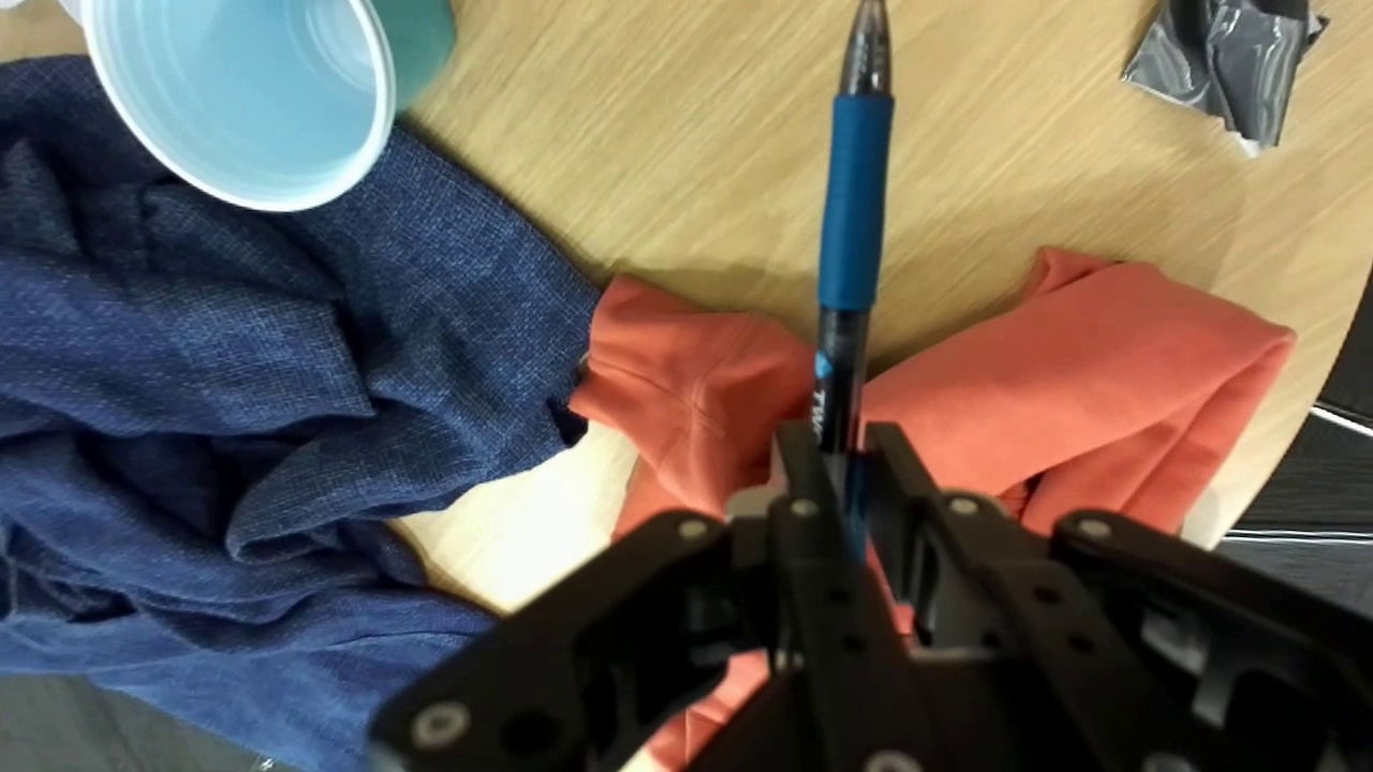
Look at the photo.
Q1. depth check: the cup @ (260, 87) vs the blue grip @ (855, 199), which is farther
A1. the cup

